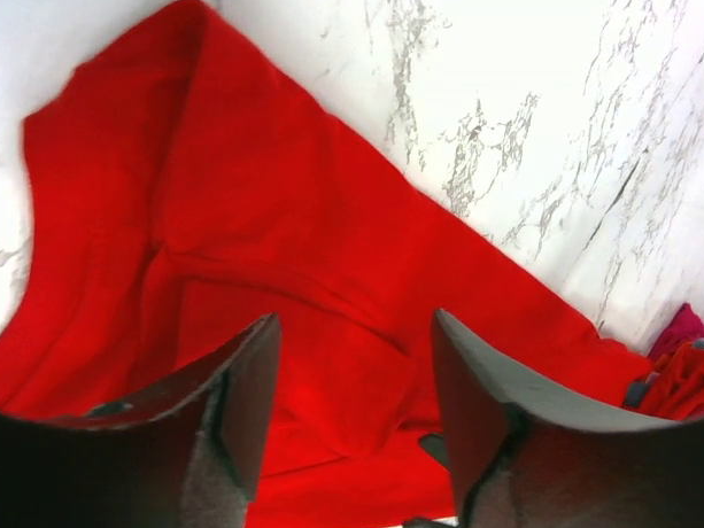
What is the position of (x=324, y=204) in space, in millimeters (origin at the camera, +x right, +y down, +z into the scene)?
(-13, -29, 221)

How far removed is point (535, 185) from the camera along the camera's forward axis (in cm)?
32.0

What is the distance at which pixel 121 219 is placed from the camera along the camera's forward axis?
0.600 feet

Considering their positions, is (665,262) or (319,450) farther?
(665,262)

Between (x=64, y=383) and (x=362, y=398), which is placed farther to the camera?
(x=362, y=398)

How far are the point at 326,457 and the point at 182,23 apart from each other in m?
0.265

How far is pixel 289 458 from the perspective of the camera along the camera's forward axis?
0.288 metres

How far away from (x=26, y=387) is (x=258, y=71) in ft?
0.537

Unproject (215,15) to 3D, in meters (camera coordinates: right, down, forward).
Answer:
(-0.050, -0.090, 0.163)

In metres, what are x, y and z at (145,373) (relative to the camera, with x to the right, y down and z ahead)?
(-0.095, 0.051, 0.207)

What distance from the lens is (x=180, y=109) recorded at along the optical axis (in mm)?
172

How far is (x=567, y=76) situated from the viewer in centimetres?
29.3

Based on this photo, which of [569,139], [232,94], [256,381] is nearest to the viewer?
[256,381]

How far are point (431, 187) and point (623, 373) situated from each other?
38.7cm

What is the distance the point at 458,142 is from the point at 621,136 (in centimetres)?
17.3

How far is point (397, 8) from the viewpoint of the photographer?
8.51 inches

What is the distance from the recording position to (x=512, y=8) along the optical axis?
250 mm

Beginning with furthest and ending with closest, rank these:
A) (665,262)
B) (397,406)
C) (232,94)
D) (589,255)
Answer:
1. (665,262)
2. (589,255)
3. (397,406)
4. (232,94)

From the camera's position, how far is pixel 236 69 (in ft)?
0.561

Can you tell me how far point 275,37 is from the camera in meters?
0.193

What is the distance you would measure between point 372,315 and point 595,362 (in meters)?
0.314

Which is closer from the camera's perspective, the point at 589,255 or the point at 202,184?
the point at 202,184

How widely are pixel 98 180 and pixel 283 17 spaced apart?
10.2 cm
